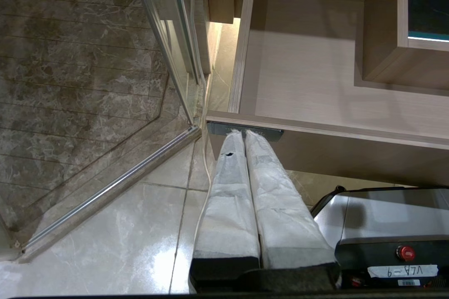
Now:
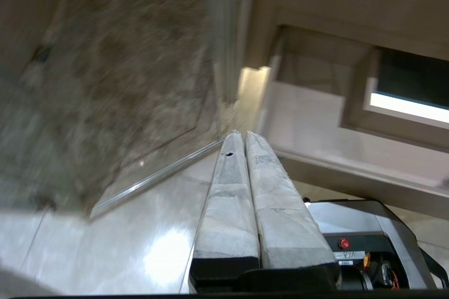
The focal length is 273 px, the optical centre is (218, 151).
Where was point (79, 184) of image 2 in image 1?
[8, 213]
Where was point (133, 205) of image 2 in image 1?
[85, 230]
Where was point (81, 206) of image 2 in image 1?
[10, 244]
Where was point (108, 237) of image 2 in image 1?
[56, 279]
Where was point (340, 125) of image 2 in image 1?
[356, 82]
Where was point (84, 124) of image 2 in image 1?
[10, 132]
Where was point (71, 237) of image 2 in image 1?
[4, 286]
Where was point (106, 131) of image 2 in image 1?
[40, 136]
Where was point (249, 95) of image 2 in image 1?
[224, 66]
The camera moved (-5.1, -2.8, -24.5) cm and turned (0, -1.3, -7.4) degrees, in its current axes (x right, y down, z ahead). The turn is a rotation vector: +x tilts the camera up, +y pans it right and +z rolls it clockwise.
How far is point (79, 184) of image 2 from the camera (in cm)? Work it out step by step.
Match in image 1: (8, 213)
Lens distortion: small
Corrected for the turn = (8, 213) rotated by (0, 1.3, 7.4) degrees = (12, 185)
Parallax in x = 12 − 79 = -67 px
Pixels from centre = 12 − 218 = -206 px
Depth = (focal length × move right − pixels from centre × move ahead) ÷ parallax = (273 × (-5.1) − (-206) × (-24.5)) ÷ (-67) = (-1392.3 − 5047) ÷ (-67) = -6439.3 ÷ (-67) = 96.1 cm
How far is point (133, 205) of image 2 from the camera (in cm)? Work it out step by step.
Match in image 1: (85, 230)
Lens distortion: small
Corrected for the turn = (85, 230) rotated by (0, 1.3, 7.4) degrees = (84, 212)
Parallax in x = 84 − 133 = -49 px
Pixels from centre = 84 − 218 = -134 px
Depth = (focal length × move right − pixels from centre × move ahead) ÷ parallax = (273 × (-5.1) − (-134) × (-24.5)) ÷ (-49) = (-1392.3 − 3283) ÷ (-49) = -4675.3 ÷ (-49) = 95.4 cm
